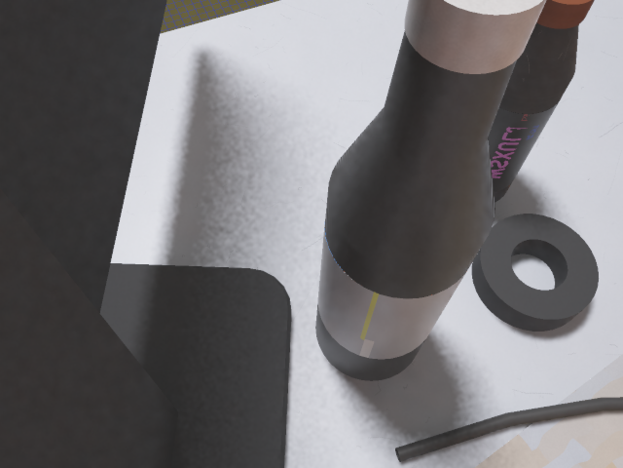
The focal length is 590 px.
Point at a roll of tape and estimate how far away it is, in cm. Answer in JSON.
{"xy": [554, 253], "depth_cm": 34.1}
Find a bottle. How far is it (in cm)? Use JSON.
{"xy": [417, 185], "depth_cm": 17.3}
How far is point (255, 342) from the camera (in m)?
0.315
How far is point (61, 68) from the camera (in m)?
0.205
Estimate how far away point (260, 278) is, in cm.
33.3
